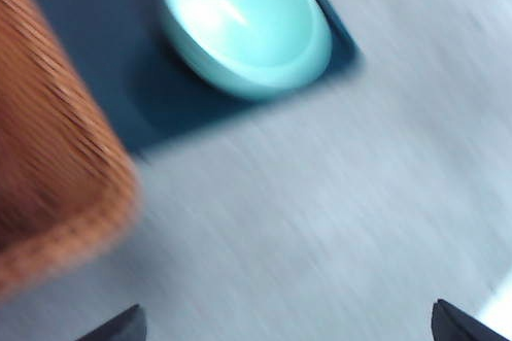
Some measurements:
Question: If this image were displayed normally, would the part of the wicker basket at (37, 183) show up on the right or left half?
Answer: Left

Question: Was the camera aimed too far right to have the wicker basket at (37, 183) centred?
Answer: Yes

